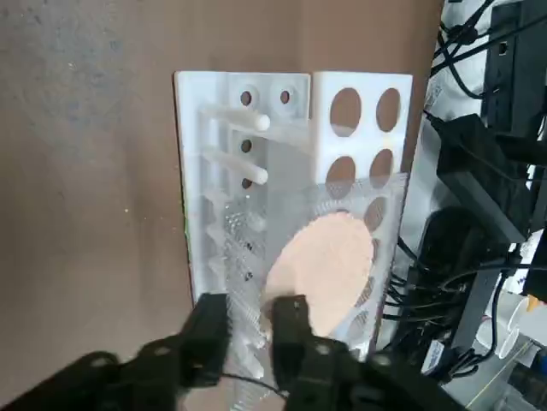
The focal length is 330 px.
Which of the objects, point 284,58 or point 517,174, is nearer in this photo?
point 284,58

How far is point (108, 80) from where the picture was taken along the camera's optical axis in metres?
0.18

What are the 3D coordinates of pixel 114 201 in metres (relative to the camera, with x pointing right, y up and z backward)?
(-0.099, 0.005, -0.203)

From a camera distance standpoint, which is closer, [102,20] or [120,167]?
[102,20]

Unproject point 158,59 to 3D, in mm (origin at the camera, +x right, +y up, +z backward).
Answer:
(-68, 87, -190)

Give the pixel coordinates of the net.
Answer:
(329,256)

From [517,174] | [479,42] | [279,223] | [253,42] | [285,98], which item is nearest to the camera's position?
[279,223]

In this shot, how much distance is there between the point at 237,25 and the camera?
0.21 m

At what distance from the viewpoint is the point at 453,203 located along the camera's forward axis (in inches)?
19.10

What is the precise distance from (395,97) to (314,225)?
0.09 meters

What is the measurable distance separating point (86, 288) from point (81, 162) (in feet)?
0.27

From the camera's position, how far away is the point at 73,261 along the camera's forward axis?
0.20 meters

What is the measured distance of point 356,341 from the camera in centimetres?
23.6

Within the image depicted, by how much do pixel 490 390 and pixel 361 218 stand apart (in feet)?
18.06

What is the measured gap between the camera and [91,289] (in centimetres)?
21.2

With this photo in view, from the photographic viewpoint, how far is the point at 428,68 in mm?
337

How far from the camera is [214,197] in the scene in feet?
0.74

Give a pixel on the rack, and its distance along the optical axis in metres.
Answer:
(290, 206), 0.168 metres

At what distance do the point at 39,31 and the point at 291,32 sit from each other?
151mm
